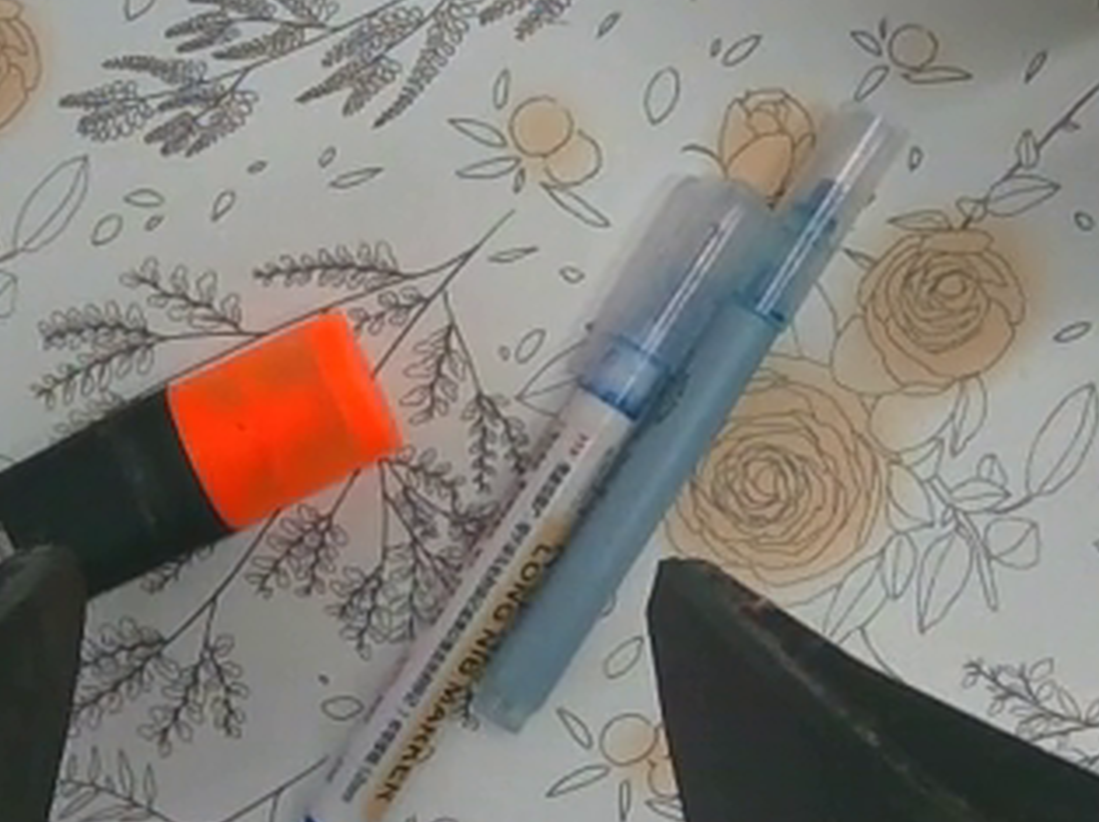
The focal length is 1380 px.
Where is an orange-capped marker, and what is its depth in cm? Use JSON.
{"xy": [141, 484], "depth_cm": 22.9}
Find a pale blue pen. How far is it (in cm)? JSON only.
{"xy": [684, 459], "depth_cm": 22.7}
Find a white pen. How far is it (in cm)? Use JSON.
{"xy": [509, 582], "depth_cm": 22.9}
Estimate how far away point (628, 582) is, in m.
0.237
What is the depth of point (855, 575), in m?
0.233
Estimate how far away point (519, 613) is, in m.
0.232
